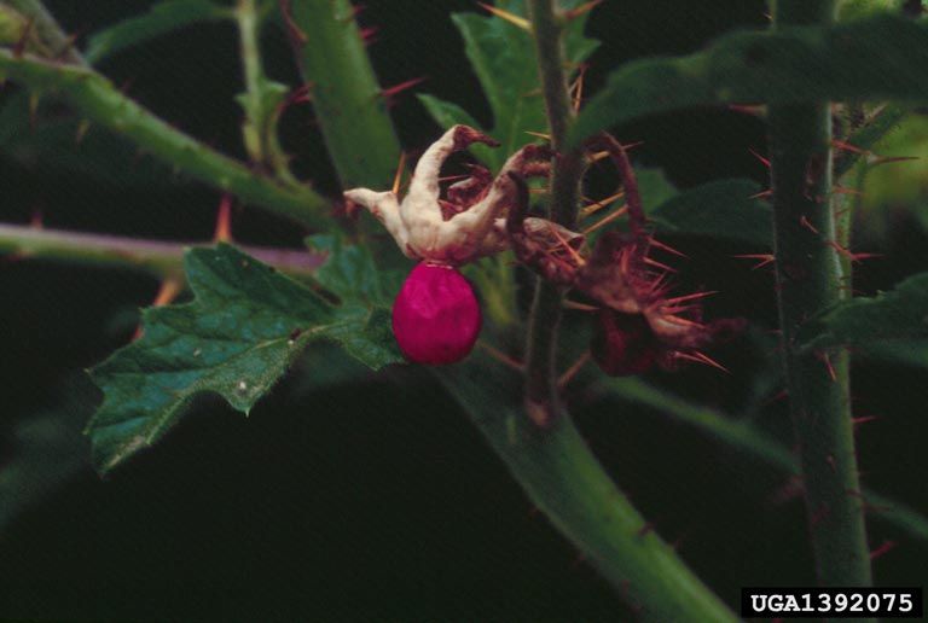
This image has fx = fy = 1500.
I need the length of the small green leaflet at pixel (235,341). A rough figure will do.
About 2 inches, I think.
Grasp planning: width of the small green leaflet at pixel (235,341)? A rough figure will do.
It's about 1 inch across.
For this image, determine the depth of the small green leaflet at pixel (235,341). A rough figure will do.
I'd say 9 inches.
